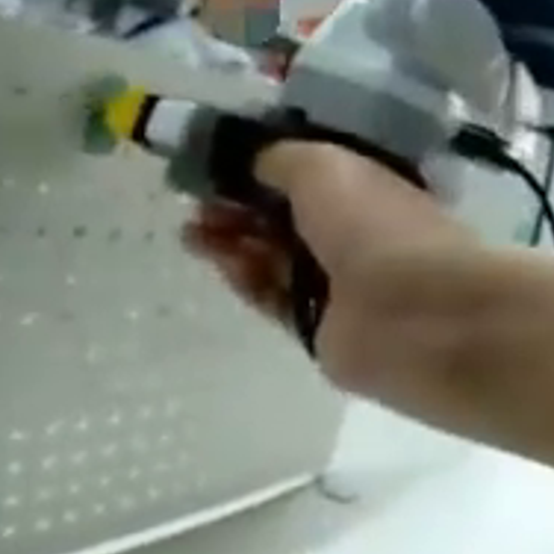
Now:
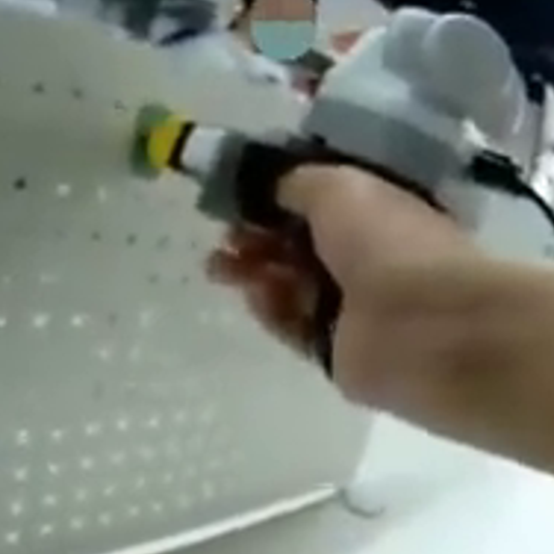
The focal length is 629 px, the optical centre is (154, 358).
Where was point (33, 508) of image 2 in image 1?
out of view
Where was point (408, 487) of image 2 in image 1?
[384, 472]
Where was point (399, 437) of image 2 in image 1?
[376, 422]
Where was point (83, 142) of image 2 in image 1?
[26, 136]
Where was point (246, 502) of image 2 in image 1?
[217, 495]
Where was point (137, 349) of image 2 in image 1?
[93, 344]
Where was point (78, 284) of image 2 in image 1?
[27, 281]
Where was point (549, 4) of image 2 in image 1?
out of view
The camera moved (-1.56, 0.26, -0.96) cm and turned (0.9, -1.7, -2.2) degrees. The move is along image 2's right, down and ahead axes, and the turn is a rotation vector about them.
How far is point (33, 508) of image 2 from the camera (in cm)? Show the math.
Same point in image 1: out of view, so can't triangulate
Depth by eye ≈ 41.0 cm
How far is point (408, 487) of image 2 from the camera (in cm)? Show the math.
Same point in image 1: (384, 472)
Lens distortion: too large to triangulate
Depth by eye ≈ 71.3 cm
